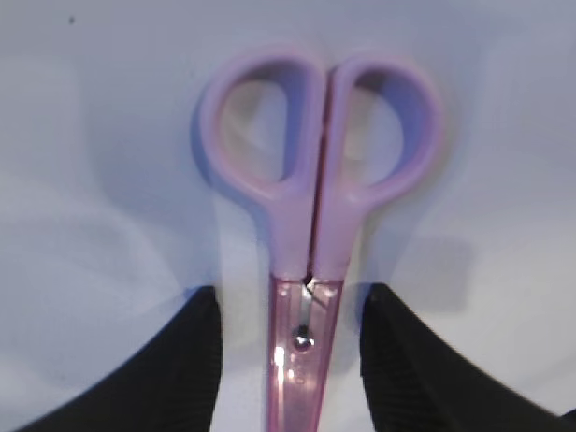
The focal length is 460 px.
Prompt: What's the range from the camera to point (247,309)? Reply in plain English.
Response: The camera is 12.3cm from point (247,309).

Prompt: Is point (37,387) less than 20cm from the camera?
Response: yes

Prompt: Please report the distance between the lens and the pink scissors at (310,238). Reply in plain English.
Response: The pink scissors at (310,238) sits about 11.1cm away.

